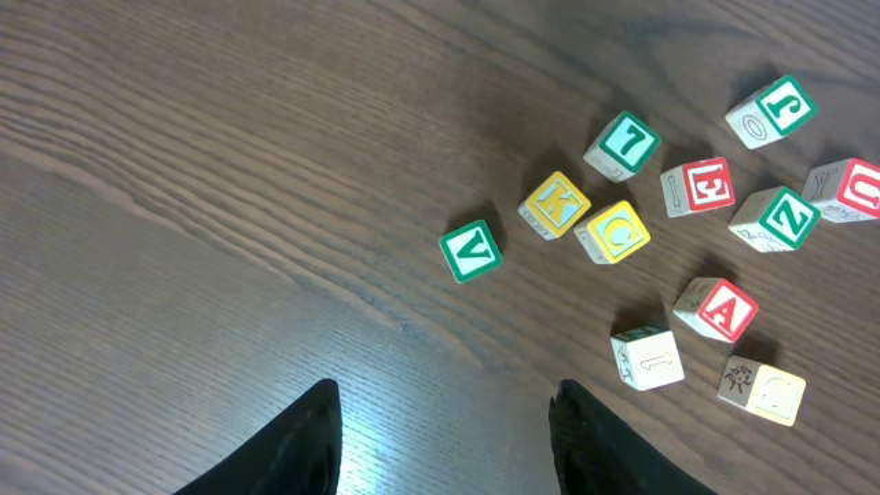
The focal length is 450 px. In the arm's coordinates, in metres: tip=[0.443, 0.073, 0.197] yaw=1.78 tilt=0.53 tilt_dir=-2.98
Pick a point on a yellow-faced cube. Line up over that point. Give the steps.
Yellow-faced cube: pixel (554, 206)
Where the gripper would land: (433, 322)
Offset right in the image: about 0.072 m
Offset up in the image: about 0.073 m
Image right, in the arm's axes = (cos(yaw), sin(yaw)) = (cos(1.78), sin(1.78)) = (-0.208, 0.978)
Image up, in the arm's axes = (-sin(yaw), cos(yaw)) = (-0.978, -0.208)
Move = offset right * image right + offset up * image up = 0.072 * (-0.208, 0.978) + 0.073 * (-0.978, -0.208) = (-0.086, 0.055) m
Goal = tip + move = (0.443, 0.073) + (-0.086, 0.055) = (0.357, 0.128) m
Distance to move = sqrt((-0.086)^2 + 0.055^2) = 0.102 m
Lined up before the move (within 0.02 m)? 0.102 >= 0.02, so no
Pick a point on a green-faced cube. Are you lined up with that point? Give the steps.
Green-faced cube: pixel (774, 220)
Where the gripper would land: (433, 322)
Offset right in the image: about 0.208 m
Offset up in the image: about 0.066 m
Image right, in the arm's axes = (cos(yaw), sin(yaw)) = (cos(1.78), sin(1.78)) = (-0.208, 0.978)
Image up, in the arm's axes = (-sin(yaw), cos(yaw)) = (-0.978, -0.208)
Move = offset right * image right + offset up * image up = 0.208 * (-0.208, 0.978) + 0.066 * (-0.978, -0.208) = (-0.108, 0.190) m
Goal = tip + move = (0.443, 0.073) + (-0.108, 0.190) = (0.335, 0.263) m
Distance to move = sqrt((-0.108)^2 + 0.190^2) = 0.219 m
Lined up (within 0.02 m)? 0.219 >= 0.02, so no
